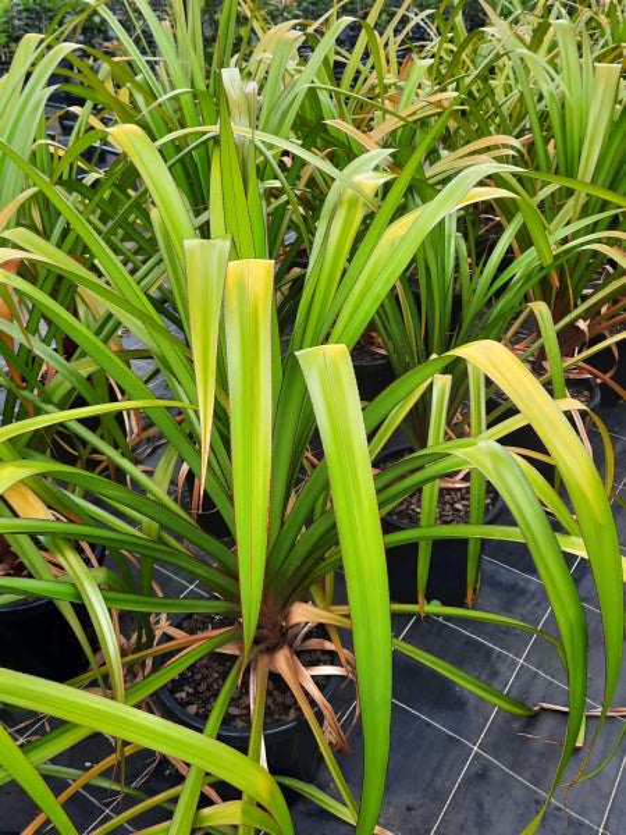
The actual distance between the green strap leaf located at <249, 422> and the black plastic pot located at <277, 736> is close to 51.3 cm.
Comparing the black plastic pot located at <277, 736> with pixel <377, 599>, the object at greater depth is the black plastic pot located at <277, 736>.
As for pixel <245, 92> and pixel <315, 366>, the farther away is pixel <245, 92>.
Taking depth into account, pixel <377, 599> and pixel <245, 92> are 76.7 cm apart.
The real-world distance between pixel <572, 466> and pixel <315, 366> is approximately 26.2 cm.
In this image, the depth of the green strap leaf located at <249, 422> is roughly 96.3 cm.
